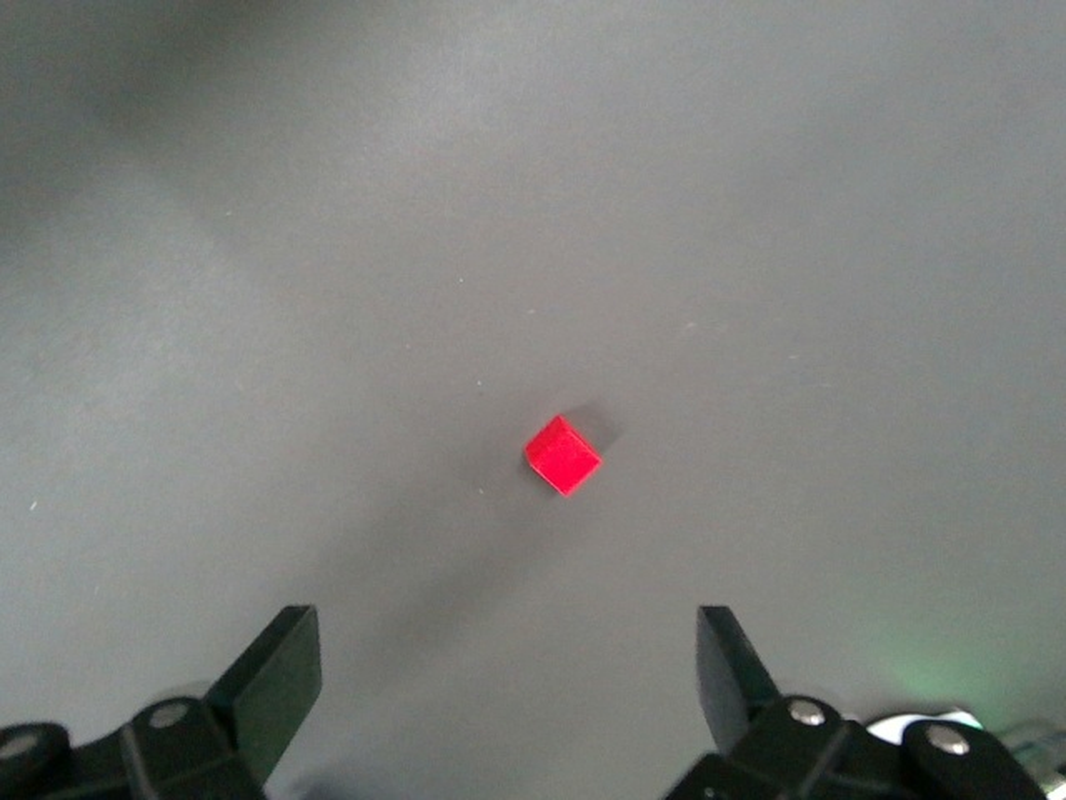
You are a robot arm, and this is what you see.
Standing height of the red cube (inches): 1.4
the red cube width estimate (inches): 1.7
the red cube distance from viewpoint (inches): 17.2
